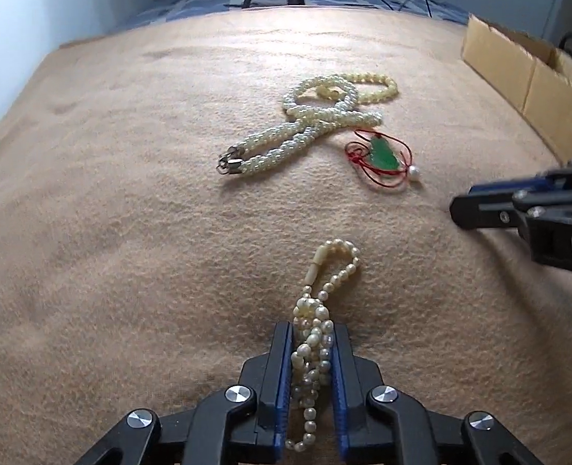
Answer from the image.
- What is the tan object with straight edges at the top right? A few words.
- A cardboard box
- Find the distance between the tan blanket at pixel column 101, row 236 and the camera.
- 150 millimetres
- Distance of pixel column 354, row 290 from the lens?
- 130 millimetres
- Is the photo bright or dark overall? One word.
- Bright
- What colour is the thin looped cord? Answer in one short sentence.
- The thin looped cord is red.
